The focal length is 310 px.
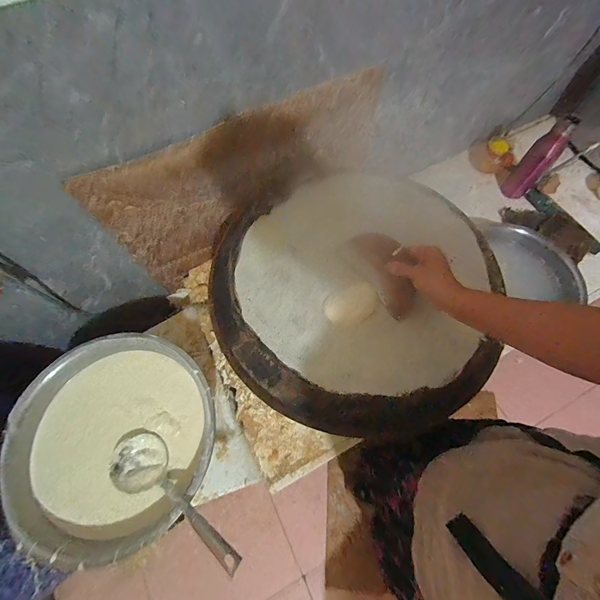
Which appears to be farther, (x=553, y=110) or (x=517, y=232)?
(x=553, y=110)

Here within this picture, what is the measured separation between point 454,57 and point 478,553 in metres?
0.978

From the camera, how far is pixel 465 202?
1001mm

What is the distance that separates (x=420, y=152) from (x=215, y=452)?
41.36 inches

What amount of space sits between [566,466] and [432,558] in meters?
0.252

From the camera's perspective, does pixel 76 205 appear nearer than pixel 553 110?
Yes

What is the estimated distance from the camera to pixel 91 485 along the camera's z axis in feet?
2.064

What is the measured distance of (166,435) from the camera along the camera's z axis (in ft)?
2.170

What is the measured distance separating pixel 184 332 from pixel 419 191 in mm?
698

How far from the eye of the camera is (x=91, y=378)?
0.698 meters

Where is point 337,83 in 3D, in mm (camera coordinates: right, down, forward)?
(77, -446, 629)

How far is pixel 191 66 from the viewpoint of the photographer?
483 millimetres

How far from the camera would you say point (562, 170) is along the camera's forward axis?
3.434 feet

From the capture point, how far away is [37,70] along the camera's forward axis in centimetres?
40.3

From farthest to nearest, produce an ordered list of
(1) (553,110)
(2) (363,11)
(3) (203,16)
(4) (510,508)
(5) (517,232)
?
1. (1) (553,110)
2. (5) (517,232)
3. (2) (363,11)
4. (3) (203,16)
5. (4) (510,508)

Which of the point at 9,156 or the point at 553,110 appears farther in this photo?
the point at 553,110

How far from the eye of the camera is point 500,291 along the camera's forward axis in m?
0.563

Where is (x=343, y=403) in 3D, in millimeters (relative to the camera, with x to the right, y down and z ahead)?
(70, 167, 489)

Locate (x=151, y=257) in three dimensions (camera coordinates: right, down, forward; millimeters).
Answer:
(-394, -113, 810)

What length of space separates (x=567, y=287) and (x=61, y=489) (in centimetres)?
126.1

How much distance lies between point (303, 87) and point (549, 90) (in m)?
1.024

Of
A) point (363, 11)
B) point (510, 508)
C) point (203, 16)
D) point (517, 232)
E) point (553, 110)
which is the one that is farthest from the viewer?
point (553, 110)

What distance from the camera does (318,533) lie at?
1.108 m
